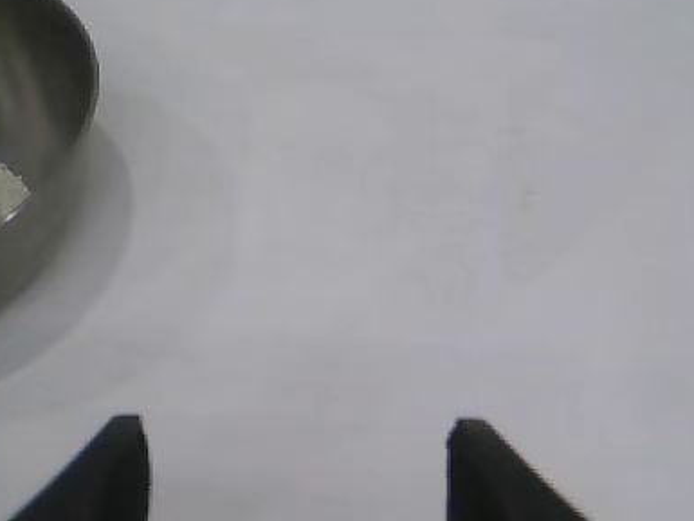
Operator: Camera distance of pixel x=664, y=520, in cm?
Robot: 34.3
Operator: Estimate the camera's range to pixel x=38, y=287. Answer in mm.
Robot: 408
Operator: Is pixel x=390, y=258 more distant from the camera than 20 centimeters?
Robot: Yes.
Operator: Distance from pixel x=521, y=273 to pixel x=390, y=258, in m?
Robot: 0.058
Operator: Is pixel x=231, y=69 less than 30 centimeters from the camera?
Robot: No.
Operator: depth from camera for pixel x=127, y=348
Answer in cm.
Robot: 38.8
